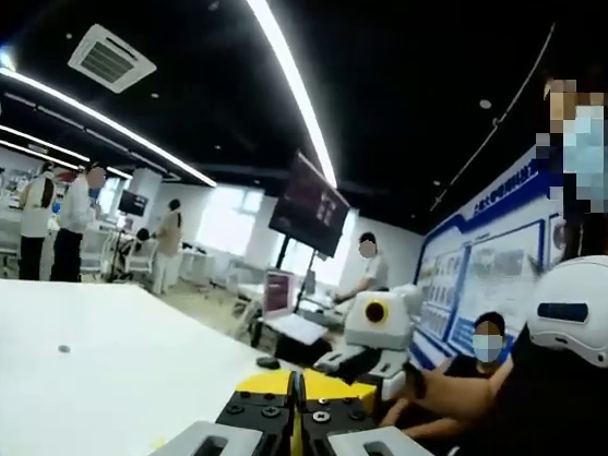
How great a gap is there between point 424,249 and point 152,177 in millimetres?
6717

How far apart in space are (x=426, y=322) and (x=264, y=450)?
326.1 cm

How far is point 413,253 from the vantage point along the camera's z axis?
14.372 feet

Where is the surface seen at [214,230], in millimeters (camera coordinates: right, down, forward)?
(-2107, 22, 5183)

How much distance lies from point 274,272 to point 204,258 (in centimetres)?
386.3

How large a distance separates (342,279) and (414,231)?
1.866 metres

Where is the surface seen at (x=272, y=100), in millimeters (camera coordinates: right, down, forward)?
(-368, -1568, 2496)

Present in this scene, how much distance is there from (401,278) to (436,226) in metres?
1.274

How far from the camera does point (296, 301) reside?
1908 mm

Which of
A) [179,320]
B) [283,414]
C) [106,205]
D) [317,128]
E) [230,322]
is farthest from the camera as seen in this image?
[106,205]

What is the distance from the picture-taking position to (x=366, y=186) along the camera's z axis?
157.05 inches

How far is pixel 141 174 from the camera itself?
4.865 metres

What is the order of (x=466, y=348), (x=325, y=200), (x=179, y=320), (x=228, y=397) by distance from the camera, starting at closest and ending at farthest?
(x=228, y=397) → (x=179, y=320) → (x=325, y=200) → (x=466, y=348)

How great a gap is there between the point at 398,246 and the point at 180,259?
4272mm

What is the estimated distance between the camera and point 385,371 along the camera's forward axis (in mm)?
177

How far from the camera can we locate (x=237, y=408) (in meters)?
0.058

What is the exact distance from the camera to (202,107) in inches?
106.79

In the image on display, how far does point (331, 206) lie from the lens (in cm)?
123.1

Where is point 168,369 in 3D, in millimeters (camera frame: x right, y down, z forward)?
(-389, 386, 481)

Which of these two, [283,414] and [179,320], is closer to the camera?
[283,414]

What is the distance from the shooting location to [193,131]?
3.391 metres

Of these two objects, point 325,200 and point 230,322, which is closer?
point 325,200

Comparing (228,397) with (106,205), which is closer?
(228,397)
